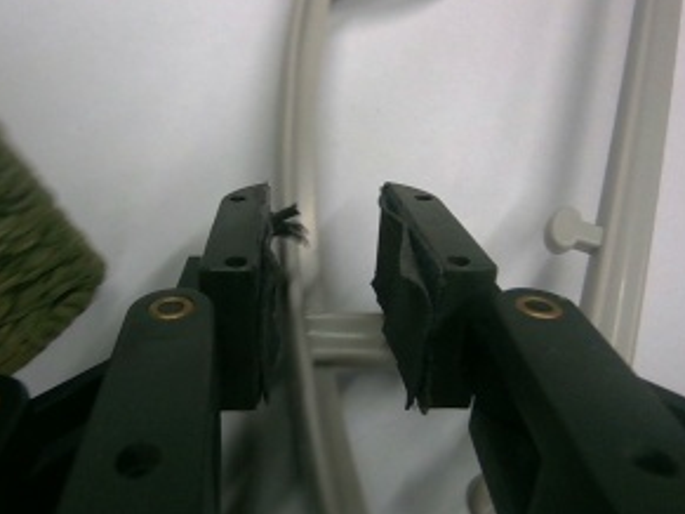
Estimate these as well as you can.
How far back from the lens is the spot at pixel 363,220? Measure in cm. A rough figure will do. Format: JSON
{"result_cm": 13}
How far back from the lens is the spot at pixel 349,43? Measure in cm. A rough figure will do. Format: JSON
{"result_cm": 15}
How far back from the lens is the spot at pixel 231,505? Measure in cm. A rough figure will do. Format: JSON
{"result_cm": 10}
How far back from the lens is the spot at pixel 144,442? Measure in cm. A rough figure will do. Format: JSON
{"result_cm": 5}
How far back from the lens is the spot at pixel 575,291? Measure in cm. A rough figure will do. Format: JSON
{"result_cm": 12}
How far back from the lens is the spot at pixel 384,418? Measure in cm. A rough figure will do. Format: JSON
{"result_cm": 11}
